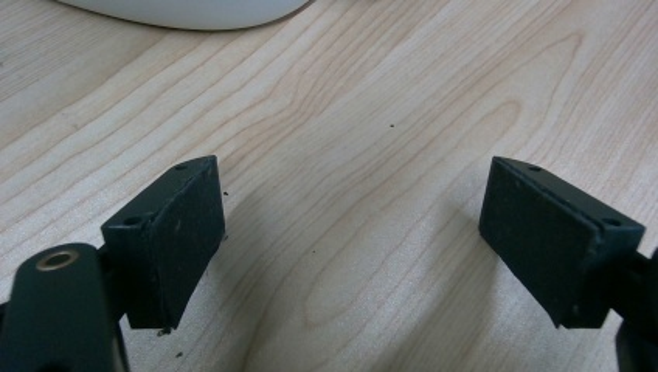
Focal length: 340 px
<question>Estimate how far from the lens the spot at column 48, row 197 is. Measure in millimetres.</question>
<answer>About 105 millimetres.</answer>
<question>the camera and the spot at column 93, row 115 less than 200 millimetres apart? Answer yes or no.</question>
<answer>yes</answer>
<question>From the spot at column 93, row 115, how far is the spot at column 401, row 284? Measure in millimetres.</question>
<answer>The distance is about 118 millimetres.</answer>
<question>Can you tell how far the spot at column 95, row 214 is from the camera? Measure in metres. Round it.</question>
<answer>Estimated at 0.10 metres.</answer>
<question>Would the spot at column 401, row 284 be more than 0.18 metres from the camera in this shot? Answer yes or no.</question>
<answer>no</answer>
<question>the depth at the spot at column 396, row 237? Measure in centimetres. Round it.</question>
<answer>Estimated at 10 centimetres.</answer>
